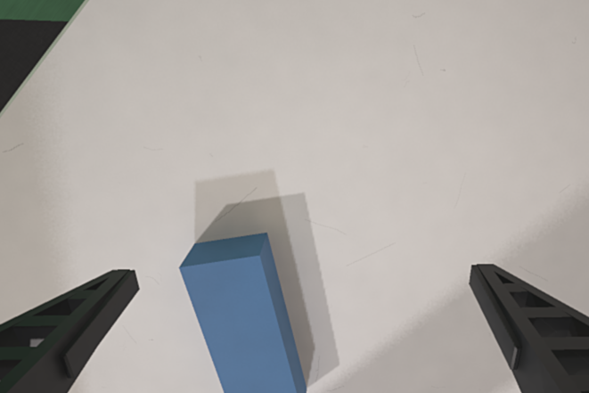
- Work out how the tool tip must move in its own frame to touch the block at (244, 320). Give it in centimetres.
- 3.7 cm left, 7.2 cm down, 6.6 cm forward.
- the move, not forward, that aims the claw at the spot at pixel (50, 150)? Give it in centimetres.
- 12.2 cm left, 0.7 cm up.
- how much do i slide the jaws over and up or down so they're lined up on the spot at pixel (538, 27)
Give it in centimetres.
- 9.4 cm right, 5.9 cm up.
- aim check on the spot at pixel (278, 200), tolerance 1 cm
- No.
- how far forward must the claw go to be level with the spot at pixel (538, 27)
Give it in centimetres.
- 9.4 cm.
